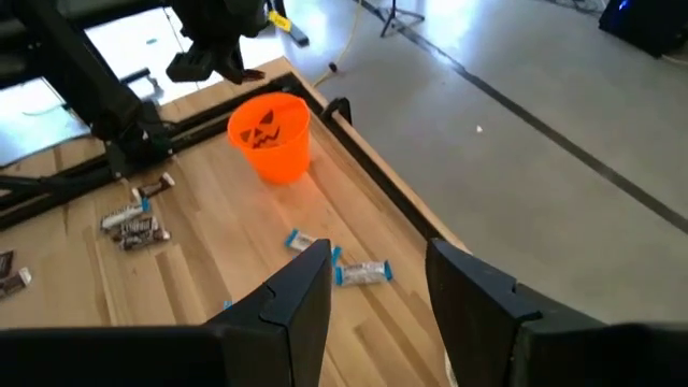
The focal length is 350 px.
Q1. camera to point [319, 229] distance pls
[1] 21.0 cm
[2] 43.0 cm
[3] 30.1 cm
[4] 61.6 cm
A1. [4] 61.6 cm

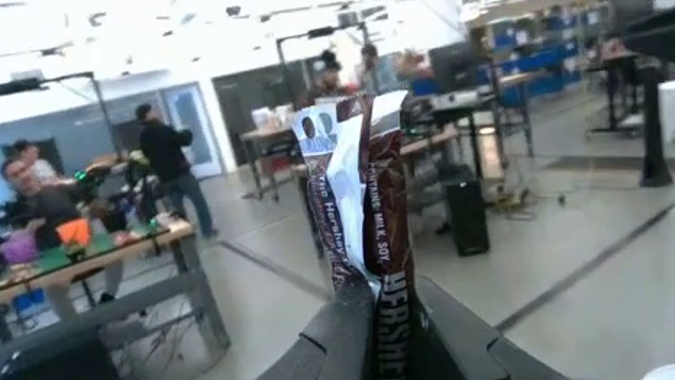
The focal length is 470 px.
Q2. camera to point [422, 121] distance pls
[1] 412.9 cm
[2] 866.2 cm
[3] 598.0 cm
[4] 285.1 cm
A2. [1] 412.9 cm

